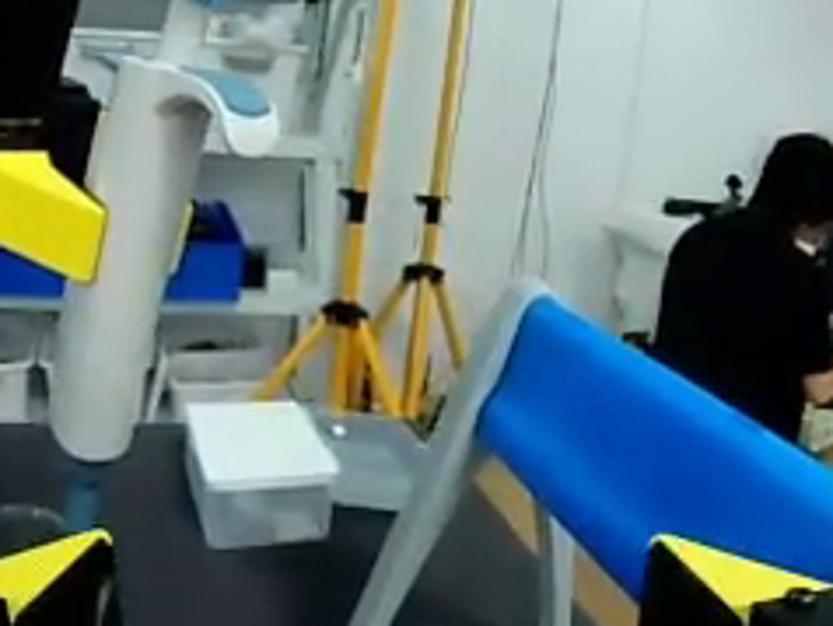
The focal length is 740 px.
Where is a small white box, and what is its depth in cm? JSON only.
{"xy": [257, 463], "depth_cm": 54.9}
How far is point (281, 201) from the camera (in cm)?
239.0
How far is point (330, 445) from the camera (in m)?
0.671
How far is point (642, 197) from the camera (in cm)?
283.9
